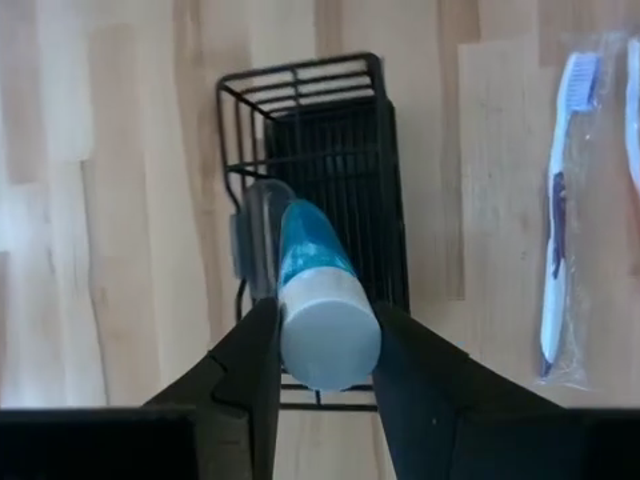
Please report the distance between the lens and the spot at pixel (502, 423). 53 mm
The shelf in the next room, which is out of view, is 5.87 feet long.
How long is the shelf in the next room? The shelf in the next room is 5.87 feet long.
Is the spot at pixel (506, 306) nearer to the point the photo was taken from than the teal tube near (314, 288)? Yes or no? No
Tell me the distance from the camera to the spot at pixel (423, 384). 71 mm
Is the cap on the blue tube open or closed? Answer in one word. Closed
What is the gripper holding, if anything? The gripper is holding a blue tube with a white cap.
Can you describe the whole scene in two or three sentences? A wrist-mounted camera looks down at a light wooden surface, with dark gripper fingers around a blue tube with a white cap. Behind the tube is a black wire basket. On the right are a toothbrush in clear plastic packaging and part of another item at the edge of the view.
